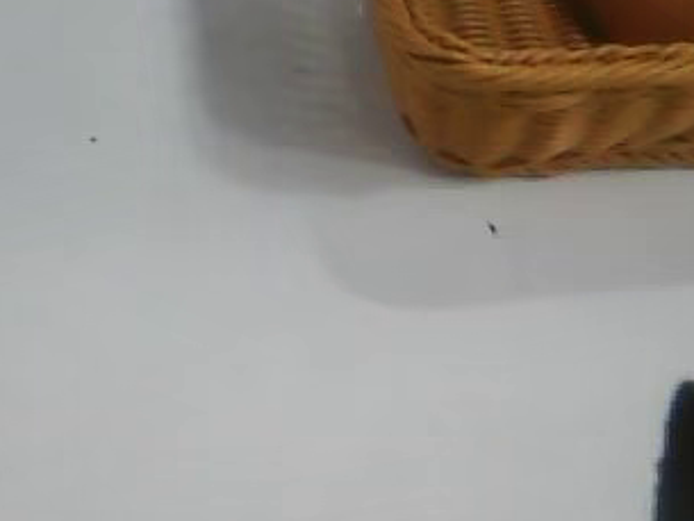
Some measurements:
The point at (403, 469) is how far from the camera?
~39.9 centimeters

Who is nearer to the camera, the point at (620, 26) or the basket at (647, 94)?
the basket at (647, 94)

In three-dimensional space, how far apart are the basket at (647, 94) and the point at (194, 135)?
~18.0 centimeters

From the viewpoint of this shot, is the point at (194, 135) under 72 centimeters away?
yes

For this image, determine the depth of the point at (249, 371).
~41.5 centimeters

